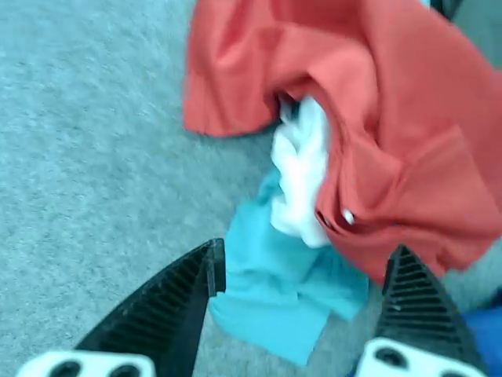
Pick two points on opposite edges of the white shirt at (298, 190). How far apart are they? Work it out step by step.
Real span ≈ 8.7 cm
Edges: (297, 113), (300, 238)
Span in the image = sqrt((300 - 297)^2 + (238 - 113)^2) = 125 px
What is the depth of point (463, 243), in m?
0.214
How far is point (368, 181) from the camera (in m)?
0.199
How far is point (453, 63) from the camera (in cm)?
20.6
